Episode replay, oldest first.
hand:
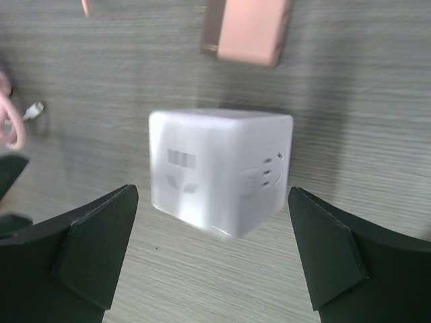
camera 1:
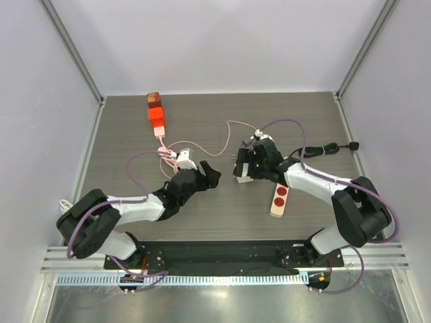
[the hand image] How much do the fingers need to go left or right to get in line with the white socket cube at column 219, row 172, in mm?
Right 4 mm
